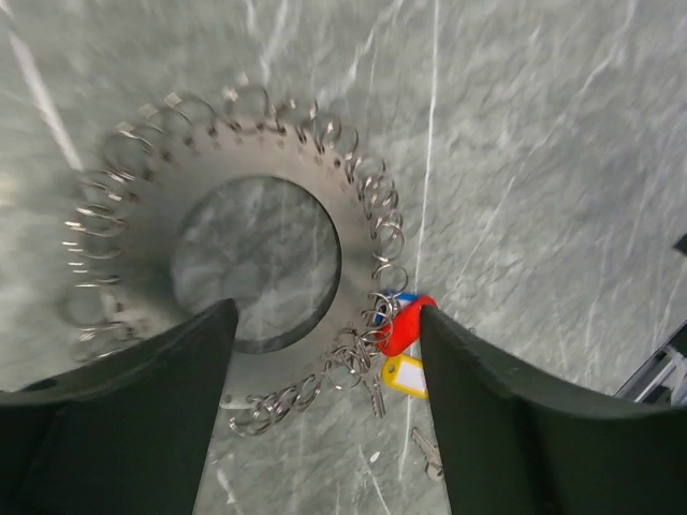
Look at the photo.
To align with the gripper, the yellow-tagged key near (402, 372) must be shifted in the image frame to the left.
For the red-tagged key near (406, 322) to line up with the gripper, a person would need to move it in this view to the left.
